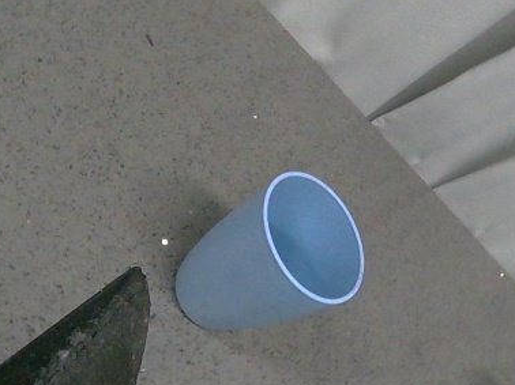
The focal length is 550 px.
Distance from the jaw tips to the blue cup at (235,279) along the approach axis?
Around 0.151 m.
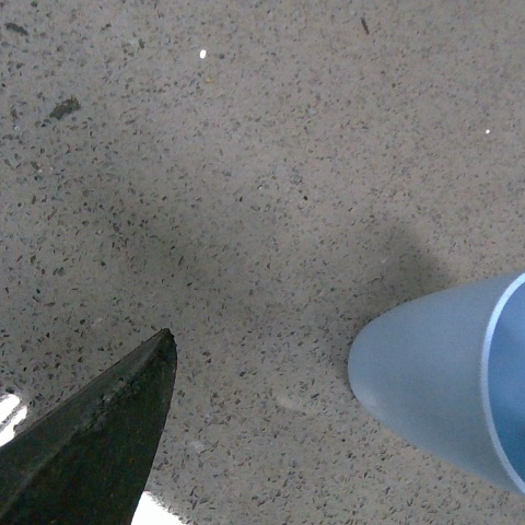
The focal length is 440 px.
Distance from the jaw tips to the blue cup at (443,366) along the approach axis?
Around 0.027 m.
